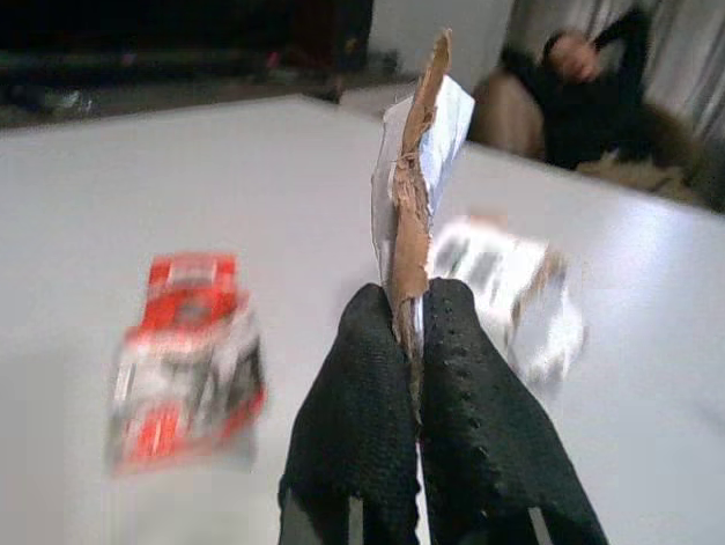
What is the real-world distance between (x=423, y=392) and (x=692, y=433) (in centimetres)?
23.4

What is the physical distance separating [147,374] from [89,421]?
0.030m

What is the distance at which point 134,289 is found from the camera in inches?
11.03

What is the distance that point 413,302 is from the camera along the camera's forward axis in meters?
0.080

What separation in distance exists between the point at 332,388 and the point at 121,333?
22.0 cm

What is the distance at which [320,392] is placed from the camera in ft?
0.223

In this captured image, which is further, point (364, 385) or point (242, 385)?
point (242, 385)

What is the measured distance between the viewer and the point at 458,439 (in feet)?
0.200

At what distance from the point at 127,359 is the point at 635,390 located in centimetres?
26.6

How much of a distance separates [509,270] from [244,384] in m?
0.144

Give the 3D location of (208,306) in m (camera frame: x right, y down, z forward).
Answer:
(-0.085, 0.019, 0.261)

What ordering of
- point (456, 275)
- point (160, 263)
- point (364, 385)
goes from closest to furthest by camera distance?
point (364, 385), point (456, 275), point (160, 263)

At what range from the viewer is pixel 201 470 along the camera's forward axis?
0.614 feet

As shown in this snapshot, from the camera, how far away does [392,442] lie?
0.197 ft

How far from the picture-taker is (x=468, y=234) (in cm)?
27.1

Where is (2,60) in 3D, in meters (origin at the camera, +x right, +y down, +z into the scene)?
(-0.692, -0.408, 0.901)

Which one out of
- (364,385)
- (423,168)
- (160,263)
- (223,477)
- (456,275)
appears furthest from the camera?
(160,263)

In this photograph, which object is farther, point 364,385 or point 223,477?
point 223,477

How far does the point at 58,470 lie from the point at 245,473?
72mm

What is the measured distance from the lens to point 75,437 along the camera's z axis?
193mm

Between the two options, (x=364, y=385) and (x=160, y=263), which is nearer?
(x=364, y=385)

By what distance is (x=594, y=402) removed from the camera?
0.243 m

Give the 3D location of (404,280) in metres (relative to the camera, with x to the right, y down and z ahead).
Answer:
(0.007, 0.002, 0.082)
